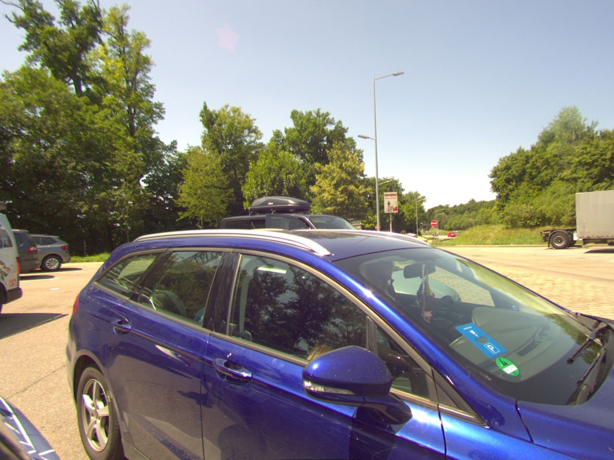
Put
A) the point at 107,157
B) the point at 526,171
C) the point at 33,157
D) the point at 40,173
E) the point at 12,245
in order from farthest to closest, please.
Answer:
the point at 526,171
the point at 107,157
the point at 40,173
the point at 33,157
the point at 12,245

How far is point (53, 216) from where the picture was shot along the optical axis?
89.3 ft

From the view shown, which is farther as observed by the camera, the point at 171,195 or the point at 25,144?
the point at 171,195

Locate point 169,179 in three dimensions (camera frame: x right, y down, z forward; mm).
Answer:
(-14424, -5108, 40765)

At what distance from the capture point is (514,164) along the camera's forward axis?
45.9 metres

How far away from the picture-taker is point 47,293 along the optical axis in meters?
10.4

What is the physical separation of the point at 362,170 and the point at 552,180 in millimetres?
39410

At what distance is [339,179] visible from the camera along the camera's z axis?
24.0 m

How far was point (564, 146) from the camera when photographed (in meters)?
43.8

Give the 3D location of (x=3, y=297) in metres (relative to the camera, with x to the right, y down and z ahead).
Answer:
(-5.34, 1.15, 6.92)

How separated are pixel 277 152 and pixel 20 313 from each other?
102 ft

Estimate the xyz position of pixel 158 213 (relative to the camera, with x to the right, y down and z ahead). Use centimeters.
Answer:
(-1463, -160, 3833)

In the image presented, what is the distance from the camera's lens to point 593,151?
1394 inches

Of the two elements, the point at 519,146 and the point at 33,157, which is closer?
the point at 33,157

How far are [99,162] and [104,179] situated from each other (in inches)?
105

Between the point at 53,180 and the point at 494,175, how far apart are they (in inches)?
1859

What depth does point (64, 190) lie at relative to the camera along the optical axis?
2755 centimetres

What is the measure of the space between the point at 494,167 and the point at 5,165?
162 feet

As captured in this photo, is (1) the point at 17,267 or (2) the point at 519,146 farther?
(2) the point at 519,146

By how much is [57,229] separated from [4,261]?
23.7 metres

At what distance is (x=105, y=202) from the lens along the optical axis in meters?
29.4

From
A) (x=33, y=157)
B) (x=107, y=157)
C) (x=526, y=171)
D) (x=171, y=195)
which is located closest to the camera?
(x=33, y=157)

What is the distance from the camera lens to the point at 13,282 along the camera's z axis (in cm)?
717
